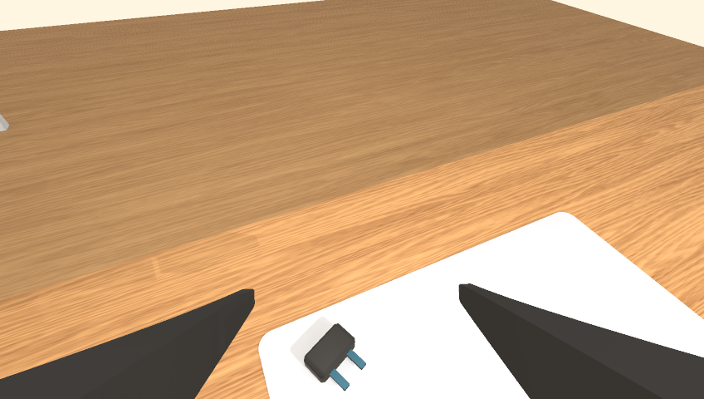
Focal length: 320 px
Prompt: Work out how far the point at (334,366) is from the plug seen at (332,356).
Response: 10 millimeters.

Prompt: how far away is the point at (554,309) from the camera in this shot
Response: 333 millimeters.

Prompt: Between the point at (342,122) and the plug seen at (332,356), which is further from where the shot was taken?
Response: The point at (342,122).

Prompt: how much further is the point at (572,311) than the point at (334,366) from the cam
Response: 57 millimeters.

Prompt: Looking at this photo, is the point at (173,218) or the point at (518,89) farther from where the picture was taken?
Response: The point at (518,89).

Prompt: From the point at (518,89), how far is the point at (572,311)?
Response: 2556 millimeters.

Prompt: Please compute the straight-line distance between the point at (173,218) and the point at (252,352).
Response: 1363 millimeters.

